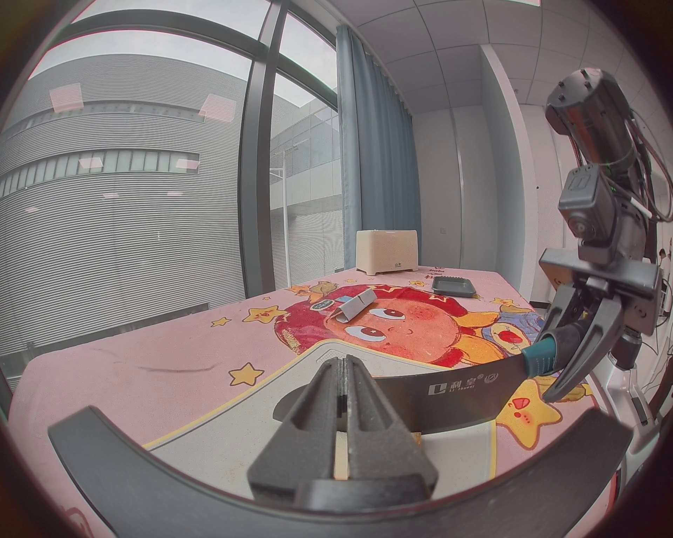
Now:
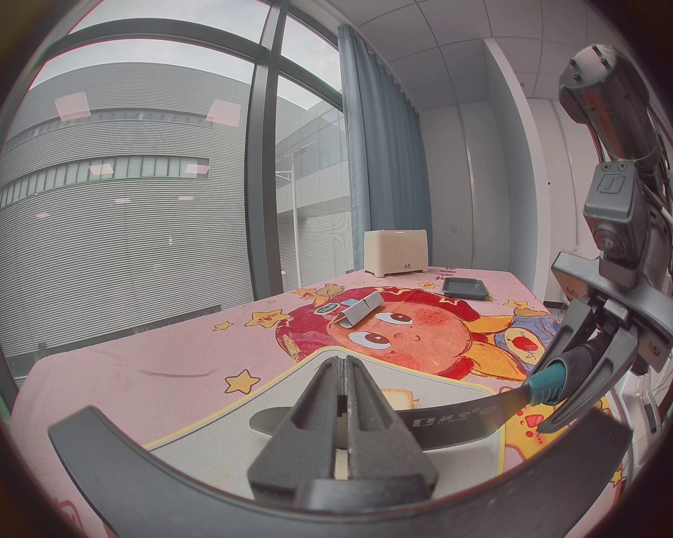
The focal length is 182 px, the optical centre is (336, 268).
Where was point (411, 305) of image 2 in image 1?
[403, 302]
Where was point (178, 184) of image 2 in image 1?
[167, 179]
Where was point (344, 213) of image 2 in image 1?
[334, 212]
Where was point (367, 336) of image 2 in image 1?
[363, 330]
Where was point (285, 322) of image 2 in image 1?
[282, 317]
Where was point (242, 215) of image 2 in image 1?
[234, 212]
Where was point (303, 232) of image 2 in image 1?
[293, 230]
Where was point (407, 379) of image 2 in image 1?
[403, 367]
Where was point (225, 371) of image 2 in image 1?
[228, 365]
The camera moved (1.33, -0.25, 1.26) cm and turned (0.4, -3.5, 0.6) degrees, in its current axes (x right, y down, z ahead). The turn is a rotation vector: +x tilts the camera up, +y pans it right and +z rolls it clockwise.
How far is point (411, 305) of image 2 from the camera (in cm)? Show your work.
Match in image 1: (403, 302)
Lens distortion: small
With the camera's turn undone = (403, 302) rotated by (-0.4, 3.5, -0.6) degrees = (416, 303)
Parallax in x = 416 − 411 = 5 px, too small to triangulate
Depth by eye ≈ 34.1 cm
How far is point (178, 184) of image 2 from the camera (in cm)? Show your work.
Match in image 1: (167, 179)
Lens distortion: too large to triangulate
Depth by eye ≈ 54.2 cm
